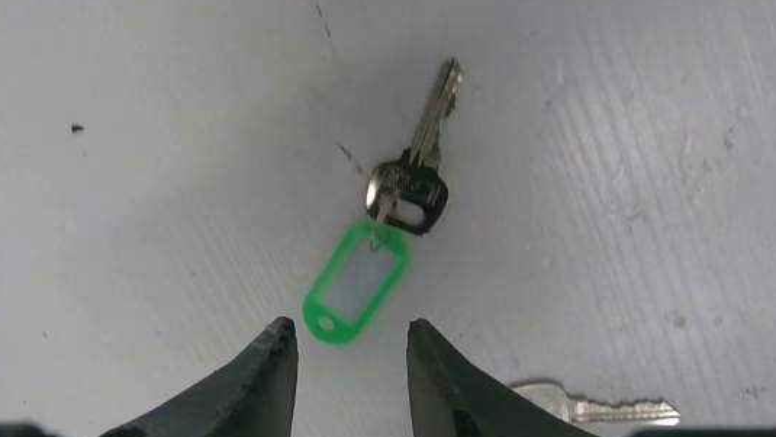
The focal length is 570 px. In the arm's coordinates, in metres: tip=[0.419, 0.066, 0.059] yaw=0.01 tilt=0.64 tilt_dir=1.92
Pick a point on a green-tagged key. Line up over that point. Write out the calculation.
Green-tagged key: at (358, 283)
Where the gripper would land: (383, 284)
Gap right in the image ≈ -0.009 m
Gap up in the image ≈ -0.001 m
Image right, in the arm's axes = (cos(yaw), sin(yaw)) = (cos(0.01), sin(0.01)) = (1.000, 0.010)
Image up, in the arm's axes = (-sin(yaw), cos(yaw)) = (-0.010, 1.000)
Move = gap right × image right + gap up × image up = -0.009 × (1.000, 0.010) + (-0.001) × (-0.010, 1.000) = (-0.009, -0.001) m
New position = tip + move = (0.419, 0.066) + (-0.009, -0.001) = (0.410, 0.065) m
Length of the move = √((-0.009)² + (-0.001)²) = 0.009 m
Lined up already (within 0.02 m)? 0.009 < 0.02, so yes
